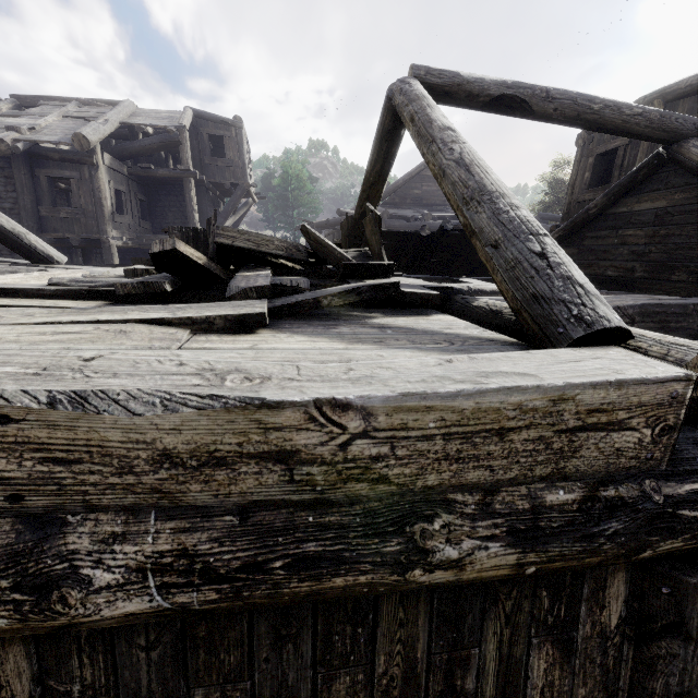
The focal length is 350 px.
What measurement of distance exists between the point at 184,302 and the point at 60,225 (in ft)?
43.1

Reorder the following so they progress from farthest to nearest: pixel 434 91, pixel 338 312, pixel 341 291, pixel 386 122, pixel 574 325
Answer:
pixel 386 122, pixel 434 91, pixel 338 312, pixel 341 291, pixel 574 325

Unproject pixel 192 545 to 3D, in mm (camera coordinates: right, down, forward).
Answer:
(-495, 622, 1104)

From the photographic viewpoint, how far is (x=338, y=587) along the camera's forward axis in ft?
3.91

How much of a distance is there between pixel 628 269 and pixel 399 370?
7302mm

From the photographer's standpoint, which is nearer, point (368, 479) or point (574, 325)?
point (368, 479)

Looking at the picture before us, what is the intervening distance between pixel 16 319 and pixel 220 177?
17.8 metres

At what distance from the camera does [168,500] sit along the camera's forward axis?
1.13 m

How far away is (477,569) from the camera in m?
1.27

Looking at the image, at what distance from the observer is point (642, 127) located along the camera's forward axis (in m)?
5.57

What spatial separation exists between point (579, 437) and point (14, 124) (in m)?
18.4

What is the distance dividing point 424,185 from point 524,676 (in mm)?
20671

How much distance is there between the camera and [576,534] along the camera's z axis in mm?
1307

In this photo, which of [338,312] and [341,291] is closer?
[341,291]

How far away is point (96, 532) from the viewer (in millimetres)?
1075

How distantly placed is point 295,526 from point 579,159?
13522 millimetres

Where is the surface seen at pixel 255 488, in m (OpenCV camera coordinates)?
(-0.31, 0.46, 1.15)

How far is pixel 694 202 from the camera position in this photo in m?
5.51

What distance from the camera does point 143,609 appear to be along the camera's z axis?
109 centimetres

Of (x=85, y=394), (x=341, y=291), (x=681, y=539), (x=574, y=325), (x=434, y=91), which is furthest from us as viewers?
(x=434, y=91)

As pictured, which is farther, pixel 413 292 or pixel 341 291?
pixel 413 292

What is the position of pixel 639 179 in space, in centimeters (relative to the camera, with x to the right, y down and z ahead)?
(528, -308, 634)

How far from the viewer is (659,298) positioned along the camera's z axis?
412 centimetres
